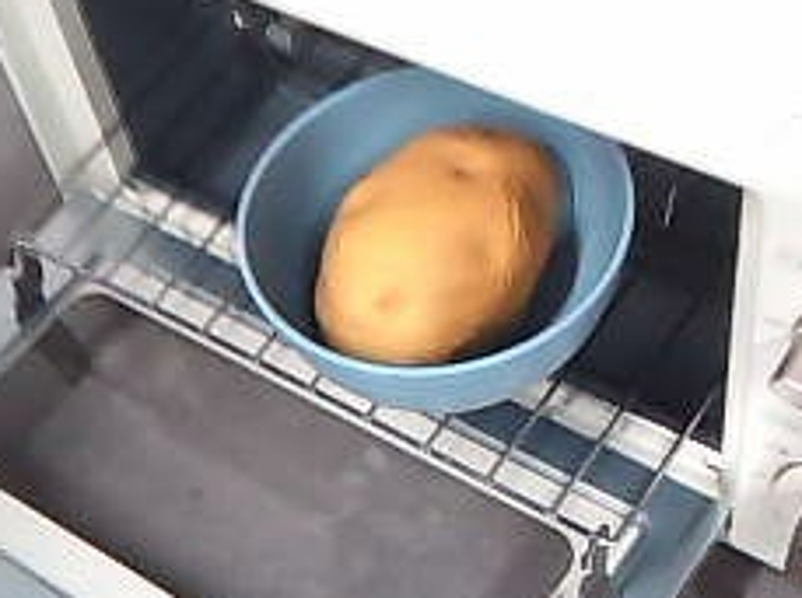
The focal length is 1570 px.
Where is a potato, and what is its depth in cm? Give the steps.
Pixel: (443, 239)
Endpoints: (335, 220), (542, 271)
Size in pixels = √((542 − 335)² + (271 − 220)²) = 213 px
Actual size ≈ 6.5 cm
Depth = focal length × actual size / size in pixels = 1570 × 6.5 / 213 = 47.9 cm
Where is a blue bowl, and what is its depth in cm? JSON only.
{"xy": [316, 159], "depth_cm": 51.0}
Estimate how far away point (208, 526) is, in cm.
58.5
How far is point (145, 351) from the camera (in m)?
0.636
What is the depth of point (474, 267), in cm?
46.1
